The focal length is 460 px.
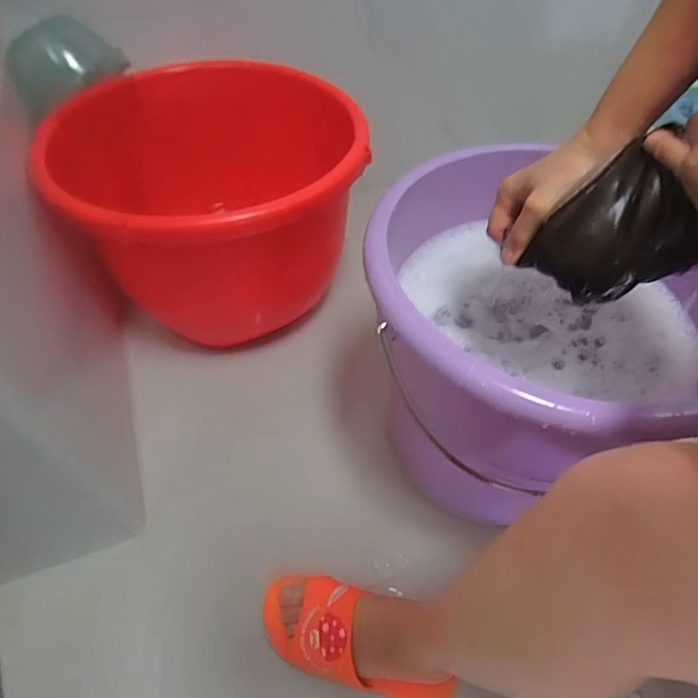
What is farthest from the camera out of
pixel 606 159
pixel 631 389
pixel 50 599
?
pixel 50 599

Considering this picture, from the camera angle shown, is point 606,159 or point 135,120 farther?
point 135,120

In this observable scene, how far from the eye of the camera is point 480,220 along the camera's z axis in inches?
24.00

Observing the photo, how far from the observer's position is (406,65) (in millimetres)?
885

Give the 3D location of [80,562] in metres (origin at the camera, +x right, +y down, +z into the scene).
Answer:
(-0.344, 0.274, 0.592)

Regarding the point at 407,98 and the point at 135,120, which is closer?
the point at 135,120

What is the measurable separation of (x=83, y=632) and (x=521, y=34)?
4.054 feet

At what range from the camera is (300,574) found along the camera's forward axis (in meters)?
0.59

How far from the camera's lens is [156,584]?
0.59 metres

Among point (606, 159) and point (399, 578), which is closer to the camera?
point (606, 159)

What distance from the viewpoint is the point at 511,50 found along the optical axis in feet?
3.11

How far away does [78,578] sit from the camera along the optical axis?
0.59 m

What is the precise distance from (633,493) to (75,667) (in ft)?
2.14

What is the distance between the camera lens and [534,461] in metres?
0.42

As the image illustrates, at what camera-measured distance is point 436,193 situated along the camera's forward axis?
56.3 cm

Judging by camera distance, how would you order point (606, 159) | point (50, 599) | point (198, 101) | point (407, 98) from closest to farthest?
point (606, 159), point (50, 599), point (198, 101), point (407, 98)

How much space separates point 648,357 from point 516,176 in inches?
9.99

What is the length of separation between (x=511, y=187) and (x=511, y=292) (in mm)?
177

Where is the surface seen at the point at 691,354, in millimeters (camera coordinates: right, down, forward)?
(360, 5, 484)

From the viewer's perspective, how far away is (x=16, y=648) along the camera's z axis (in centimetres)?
54.9

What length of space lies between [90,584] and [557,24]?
1.26 meters

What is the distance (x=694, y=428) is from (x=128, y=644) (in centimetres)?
64.5

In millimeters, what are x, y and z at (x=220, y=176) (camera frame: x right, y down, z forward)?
(-245, -331, 883)
